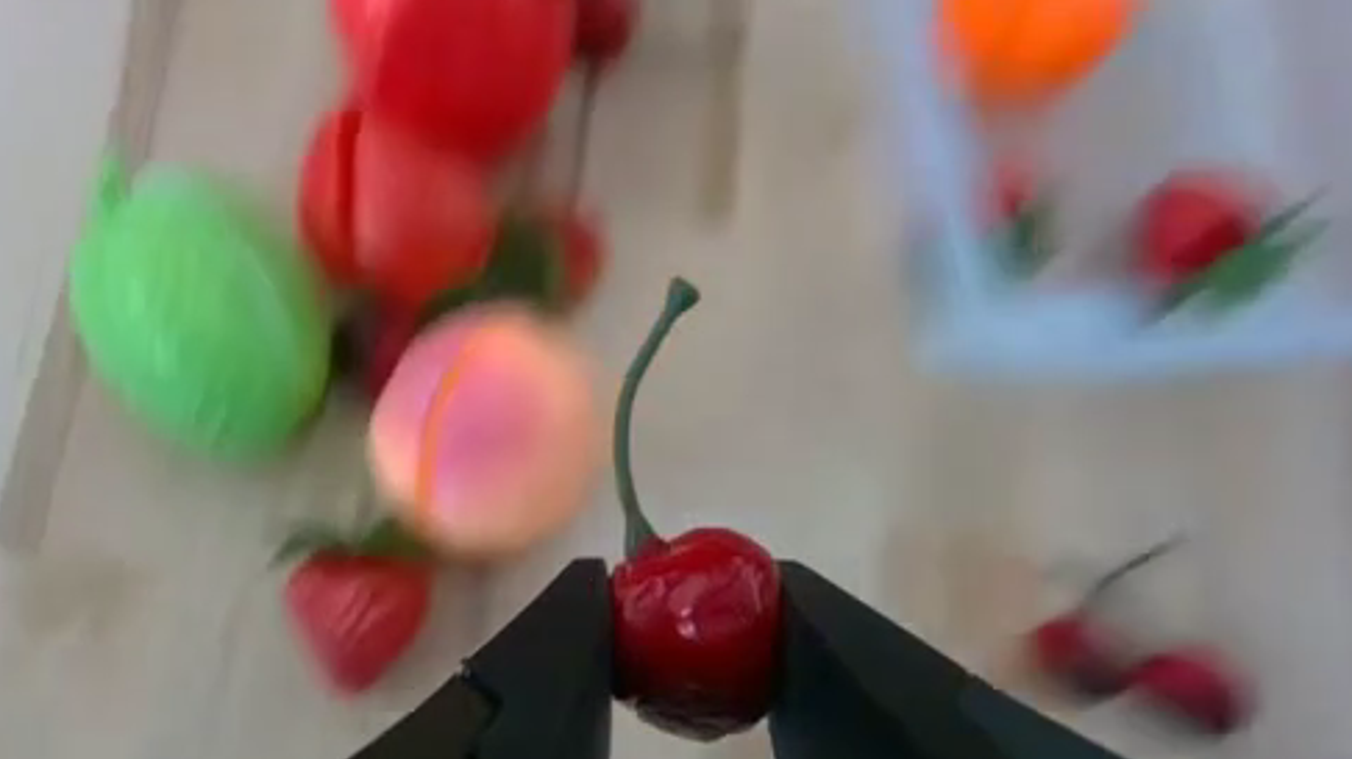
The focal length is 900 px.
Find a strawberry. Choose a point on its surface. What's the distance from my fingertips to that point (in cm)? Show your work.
Where the fingertips would meet: pixel (684, 600), depth ~ 11.0 cm
Strawberry: pixel (357, 615), depth ~ 20.1 cm
Forward = object depth - fingertip depth = 20.1 - 11.0 = 9.1 cm
Right of the fingertips ~ -6.4 cm
Down from the fingertips ~ 2.0 cm
Straight-line distance = sqrt(forward**2 + right**2 + down**2) = sqrt(9.1**2 + (-6.4)**2 + 2.0**2) = 11.3 cm
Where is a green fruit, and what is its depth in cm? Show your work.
Location: (201, 309)
Edge pixels: (67, 268), (328, 355)
Span in the image = sqrt((328 - 67)**2 + (355 - 268)**2) = 275 px
Real span ~ 6.0 cm
Depth = focal length * real span / span in the image = 900 * 6.0 / 275 = 19.6 cm
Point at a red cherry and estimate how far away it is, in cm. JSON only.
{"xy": [696, 626], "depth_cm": 9.2}
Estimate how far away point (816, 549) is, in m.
0.232
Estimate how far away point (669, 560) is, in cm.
9.6
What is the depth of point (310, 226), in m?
0.212
